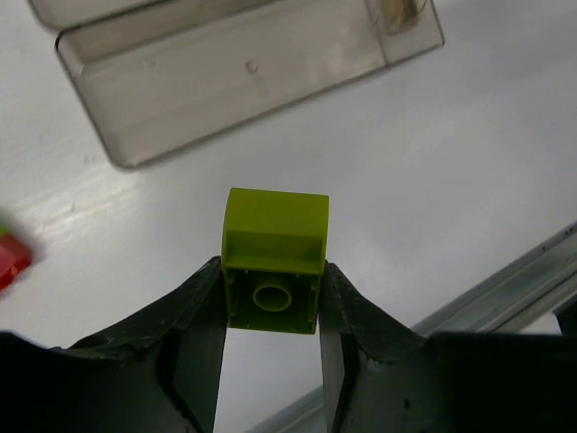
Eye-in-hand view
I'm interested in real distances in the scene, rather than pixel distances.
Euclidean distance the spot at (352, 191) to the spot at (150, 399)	28 centimetres
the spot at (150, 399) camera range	6 centimetres
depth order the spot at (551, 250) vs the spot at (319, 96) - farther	The spot at (551, 250)
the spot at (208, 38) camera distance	29 centimetres
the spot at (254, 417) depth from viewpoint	32 centimetres
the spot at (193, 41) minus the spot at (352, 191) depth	-5 centimetres
